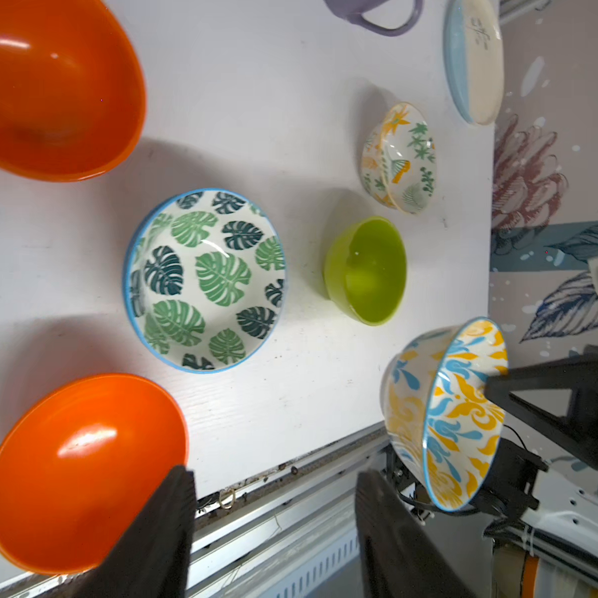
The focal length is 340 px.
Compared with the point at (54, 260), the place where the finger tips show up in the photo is lower.
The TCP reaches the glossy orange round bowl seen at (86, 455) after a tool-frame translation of 134 millimetres left, 112 millimetres down and 98 millimetres forward.
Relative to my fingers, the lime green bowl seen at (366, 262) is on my right.
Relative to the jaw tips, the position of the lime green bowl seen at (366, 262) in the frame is higher.
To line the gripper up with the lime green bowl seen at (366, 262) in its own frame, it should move 104 millimetres right and 63 millimetres down.
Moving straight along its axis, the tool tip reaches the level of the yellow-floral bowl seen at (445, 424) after 132 millimetres.
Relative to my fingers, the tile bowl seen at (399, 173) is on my right.
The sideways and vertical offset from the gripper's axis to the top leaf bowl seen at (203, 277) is 63 millimetres left and 27 millimetres down.
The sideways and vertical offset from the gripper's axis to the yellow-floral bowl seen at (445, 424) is 133 millimetres right and 121 millimetres down.
